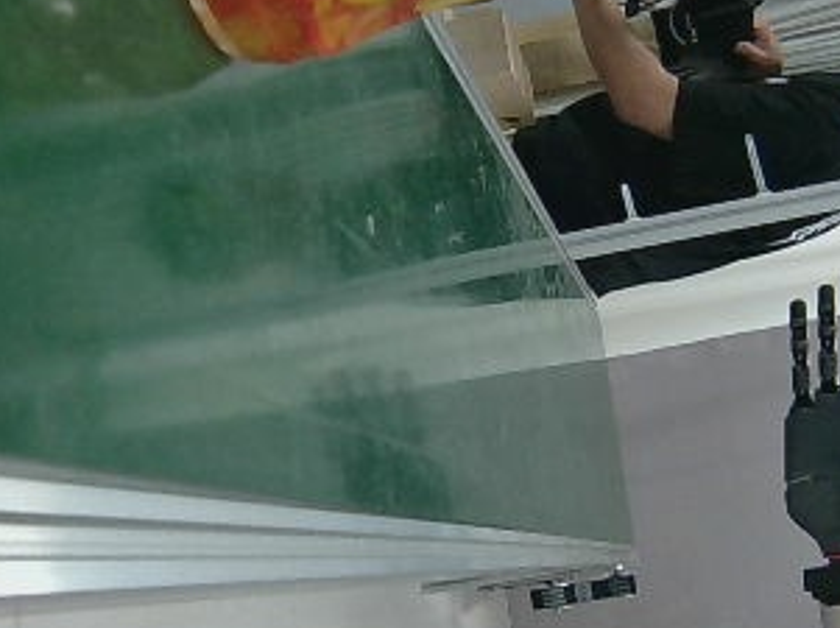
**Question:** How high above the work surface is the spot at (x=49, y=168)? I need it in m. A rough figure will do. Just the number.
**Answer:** 0.00

